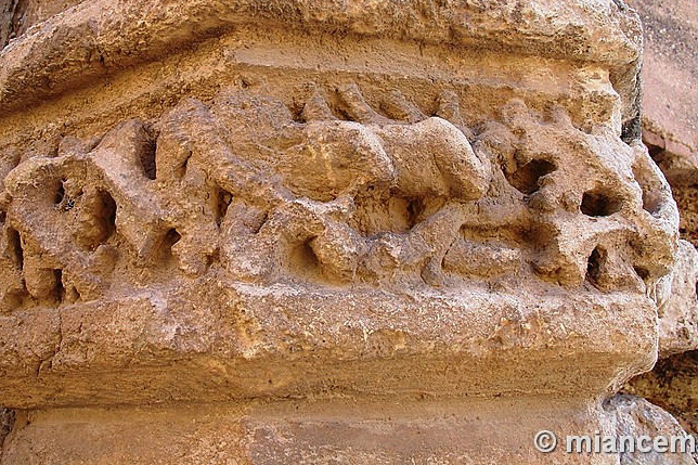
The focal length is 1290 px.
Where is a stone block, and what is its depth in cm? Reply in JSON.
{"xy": [682, 305], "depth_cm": 164.4}
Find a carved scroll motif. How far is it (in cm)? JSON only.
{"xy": [318, 203], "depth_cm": 113.2}
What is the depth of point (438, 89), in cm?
123.3
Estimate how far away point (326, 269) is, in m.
1.114
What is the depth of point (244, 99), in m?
1.163
